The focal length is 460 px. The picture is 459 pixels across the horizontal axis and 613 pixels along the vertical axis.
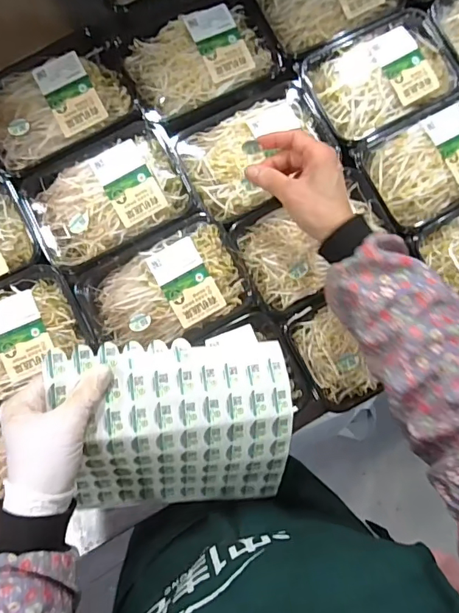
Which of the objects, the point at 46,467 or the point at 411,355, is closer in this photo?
the point at 46,467

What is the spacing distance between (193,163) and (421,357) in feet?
1.082

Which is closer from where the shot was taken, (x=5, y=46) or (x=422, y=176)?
(x=422, y=176)

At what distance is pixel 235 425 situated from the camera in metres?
0.412

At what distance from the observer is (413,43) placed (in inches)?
22.25

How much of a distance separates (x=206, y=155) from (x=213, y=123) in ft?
0.138

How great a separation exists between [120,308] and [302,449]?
3.224 feet

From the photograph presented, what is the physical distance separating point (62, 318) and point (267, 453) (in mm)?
272

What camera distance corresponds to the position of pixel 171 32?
1.824 ft

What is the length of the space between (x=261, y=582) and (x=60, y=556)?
151 millimetres

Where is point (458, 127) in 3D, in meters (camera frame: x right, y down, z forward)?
(0.276, -0.216, 0.560)

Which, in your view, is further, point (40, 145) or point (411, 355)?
point (40, 145)

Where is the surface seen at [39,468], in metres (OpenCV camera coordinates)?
(-0.140, 0.120, 0.343)

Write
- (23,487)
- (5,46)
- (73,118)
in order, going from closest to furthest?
(23,487), (73,118), (5,46)

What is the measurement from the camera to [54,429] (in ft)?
1.160

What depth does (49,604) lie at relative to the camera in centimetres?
33.2

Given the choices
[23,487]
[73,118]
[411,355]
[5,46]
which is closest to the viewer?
[23,487]

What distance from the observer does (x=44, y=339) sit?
0.508 m

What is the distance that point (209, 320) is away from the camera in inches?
20.81

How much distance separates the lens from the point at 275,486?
49.0 centimetres

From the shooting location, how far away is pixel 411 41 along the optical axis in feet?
1.856

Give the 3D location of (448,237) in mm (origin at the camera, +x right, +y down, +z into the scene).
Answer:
(258, -81, 546)

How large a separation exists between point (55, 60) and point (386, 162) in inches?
16.08
